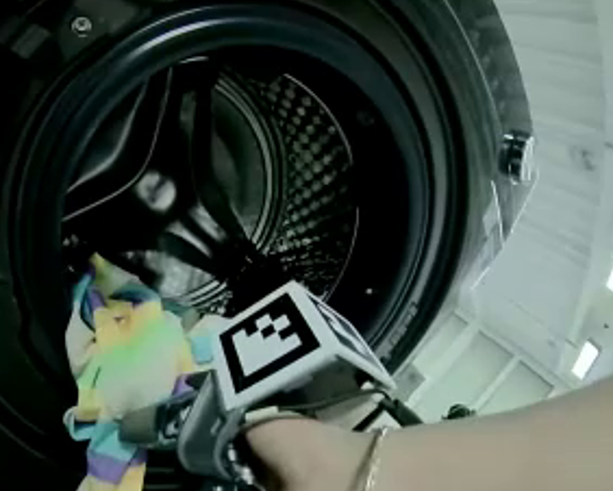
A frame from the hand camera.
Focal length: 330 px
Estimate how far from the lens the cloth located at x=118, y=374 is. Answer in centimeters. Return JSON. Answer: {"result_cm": 20.6}
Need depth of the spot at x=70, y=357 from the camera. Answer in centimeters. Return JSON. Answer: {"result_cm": 19.3}
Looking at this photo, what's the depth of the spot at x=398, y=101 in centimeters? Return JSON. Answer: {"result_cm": 30.7}
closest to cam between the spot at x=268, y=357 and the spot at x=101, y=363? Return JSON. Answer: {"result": "spot at x=268, y=357"}
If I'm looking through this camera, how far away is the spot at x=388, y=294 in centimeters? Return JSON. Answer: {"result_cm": 37.6}
